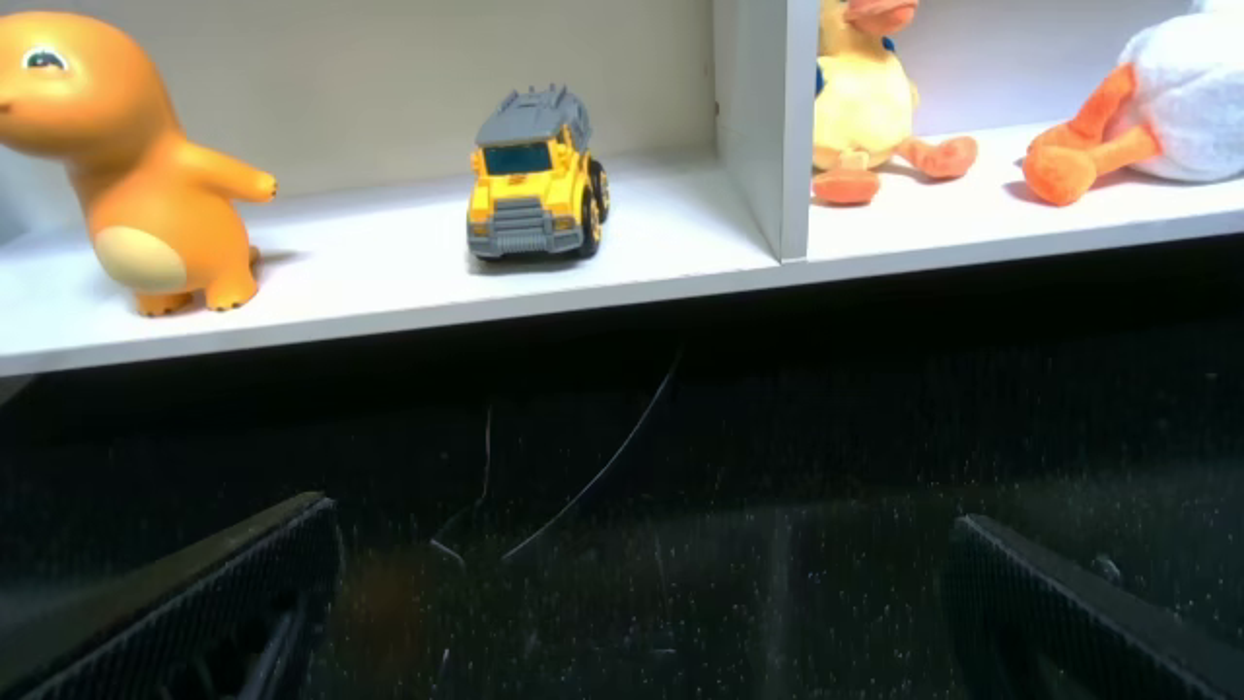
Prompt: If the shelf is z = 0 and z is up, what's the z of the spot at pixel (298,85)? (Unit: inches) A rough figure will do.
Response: It's 3 inches up.

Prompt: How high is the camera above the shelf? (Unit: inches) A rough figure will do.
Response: The camera is at 6 inches.

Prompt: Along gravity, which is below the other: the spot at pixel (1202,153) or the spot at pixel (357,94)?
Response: It's the spot at pixel (1202,153).

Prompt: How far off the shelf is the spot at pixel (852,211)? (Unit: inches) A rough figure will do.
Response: Its height is 0 inches.

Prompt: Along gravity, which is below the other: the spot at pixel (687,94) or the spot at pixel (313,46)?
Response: The spot at pixel (687,94) is lower.

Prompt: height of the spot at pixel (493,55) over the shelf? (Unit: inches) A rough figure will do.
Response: It's 3 inches up.

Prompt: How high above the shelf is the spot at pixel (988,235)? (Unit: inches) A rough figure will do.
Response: It's 0 inches up.

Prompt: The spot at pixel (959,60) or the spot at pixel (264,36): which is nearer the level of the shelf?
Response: The spot at pixel (959,60) is lower.

